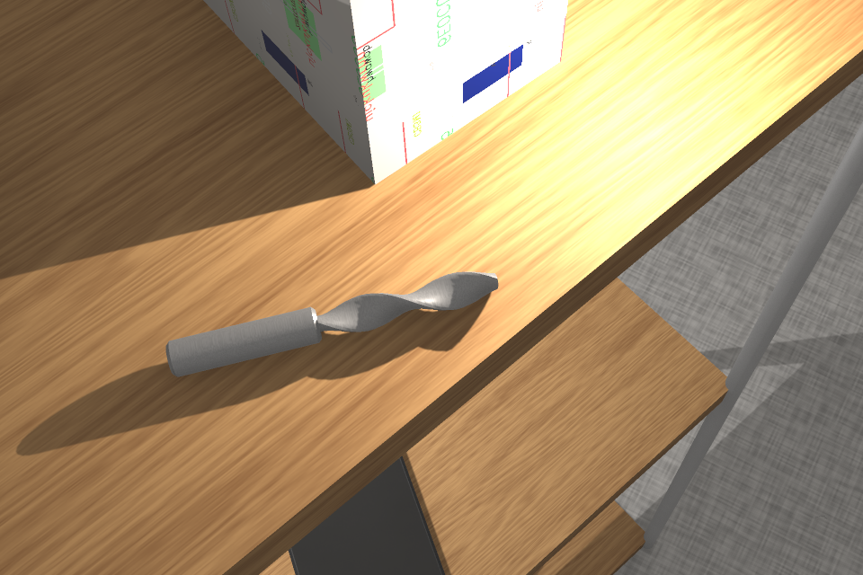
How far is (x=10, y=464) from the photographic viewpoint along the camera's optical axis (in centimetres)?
25.1

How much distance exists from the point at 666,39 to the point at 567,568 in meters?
0.628

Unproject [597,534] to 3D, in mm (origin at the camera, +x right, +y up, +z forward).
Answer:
(135, -200, 871)

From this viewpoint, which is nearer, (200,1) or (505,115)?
(505,115)

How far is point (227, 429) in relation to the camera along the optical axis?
254 millimetres

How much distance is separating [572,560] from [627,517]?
0.190 feet

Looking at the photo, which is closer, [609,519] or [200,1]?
[200,1]

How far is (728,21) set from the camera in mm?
309

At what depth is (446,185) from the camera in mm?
285

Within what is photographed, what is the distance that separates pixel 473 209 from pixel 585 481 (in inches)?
12.63

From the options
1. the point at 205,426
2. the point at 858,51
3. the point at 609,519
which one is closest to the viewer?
the point at 205,426

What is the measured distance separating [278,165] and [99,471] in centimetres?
9.3

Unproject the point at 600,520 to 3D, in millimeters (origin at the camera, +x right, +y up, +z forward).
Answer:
(138, -191, 876)

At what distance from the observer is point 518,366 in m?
0.602

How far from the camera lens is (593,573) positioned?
85.6 cm

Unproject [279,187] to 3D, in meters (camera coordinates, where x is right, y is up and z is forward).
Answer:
(-0.041, 0.027, 0.286)

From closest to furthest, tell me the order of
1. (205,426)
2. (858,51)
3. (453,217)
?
(205,426) → (453,217) → (858,51)

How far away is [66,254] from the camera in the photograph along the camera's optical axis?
278 mm

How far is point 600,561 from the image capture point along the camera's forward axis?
860mm

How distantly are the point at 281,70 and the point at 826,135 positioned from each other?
897mm

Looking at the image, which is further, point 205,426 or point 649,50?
point 649,50

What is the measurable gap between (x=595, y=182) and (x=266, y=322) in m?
0.094

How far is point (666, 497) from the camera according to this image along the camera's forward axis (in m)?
0.770
